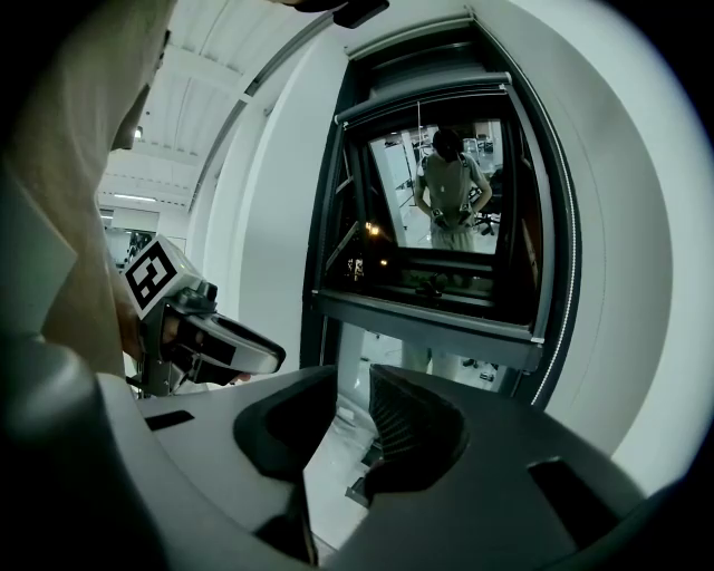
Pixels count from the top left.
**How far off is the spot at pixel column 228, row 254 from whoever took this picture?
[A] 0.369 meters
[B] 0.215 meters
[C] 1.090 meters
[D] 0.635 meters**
C

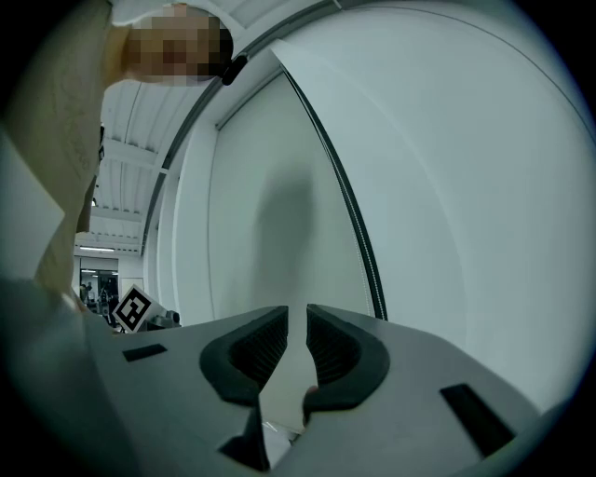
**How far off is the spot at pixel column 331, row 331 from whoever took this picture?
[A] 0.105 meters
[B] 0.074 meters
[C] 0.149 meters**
B

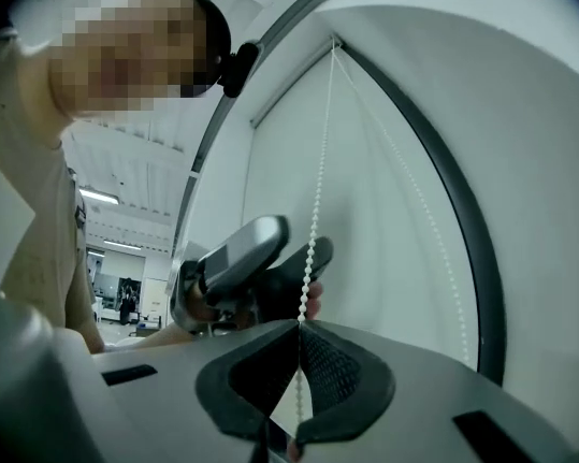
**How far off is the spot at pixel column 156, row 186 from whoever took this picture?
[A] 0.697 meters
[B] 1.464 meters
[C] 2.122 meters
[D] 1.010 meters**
C

